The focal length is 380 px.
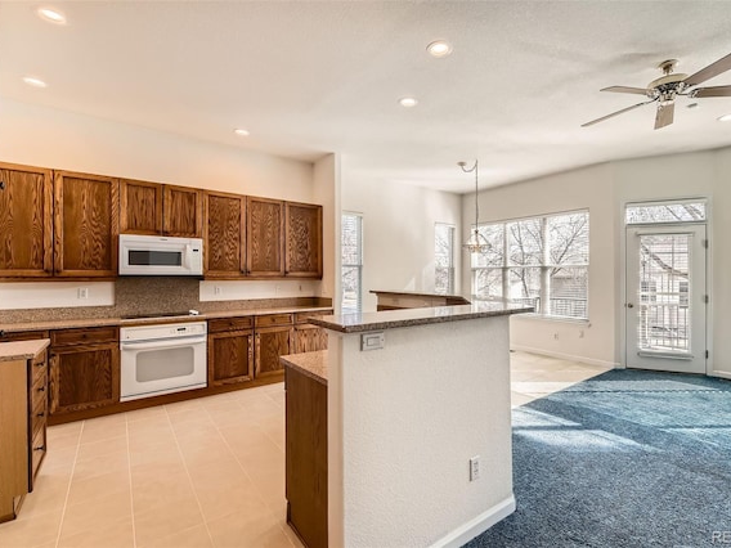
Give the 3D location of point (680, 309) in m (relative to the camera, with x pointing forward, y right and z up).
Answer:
(4.94, 4.32, -0.49)

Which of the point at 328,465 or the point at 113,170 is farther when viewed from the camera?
the point at 113,170

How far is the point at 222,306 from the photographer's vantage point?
4.80 metres

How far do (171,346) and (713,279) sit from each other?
21.7 ft

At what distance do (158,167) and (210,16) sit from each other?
8.10ft

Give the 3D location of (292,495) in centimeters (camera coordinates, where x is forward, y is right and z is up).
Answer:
(200, -38, -117)

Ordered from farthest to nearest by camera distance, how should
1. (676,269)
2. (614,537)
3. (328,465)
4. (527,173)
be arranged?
(527,173) → (676,269) → (614,537) → (328,465)

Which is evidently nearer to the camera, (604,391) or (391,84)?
(391,84)

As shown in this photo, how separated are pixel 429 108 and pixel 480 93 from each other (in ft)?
1.76

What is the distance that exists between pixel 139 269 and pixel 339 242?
2.28 metres

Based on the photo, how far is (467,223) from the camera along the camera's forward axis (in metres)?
7.50

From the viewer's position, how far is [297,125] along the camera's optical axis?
4.14m

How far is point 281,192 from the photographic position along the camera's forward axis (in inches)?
207

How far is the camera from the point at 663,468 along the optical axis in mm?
2512

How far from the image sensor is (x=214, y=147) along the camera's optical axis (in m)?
4.77

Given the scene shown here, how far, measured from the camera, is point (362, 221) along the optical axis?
6182 millimetres

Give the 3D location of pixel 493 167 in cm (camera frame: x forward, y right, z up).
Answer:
(569, 198, 163)

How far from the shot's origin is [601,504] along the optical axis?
2.14 meters

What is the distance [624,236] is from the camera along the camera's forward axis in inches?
207

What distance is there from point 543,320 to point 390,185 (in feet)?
11.4

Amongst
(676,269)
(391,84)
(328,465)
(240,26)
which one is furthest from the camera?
(676,269)

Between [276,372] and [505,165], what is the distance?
436 centimetres

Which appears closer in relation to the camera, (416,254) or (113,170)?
(113,170)
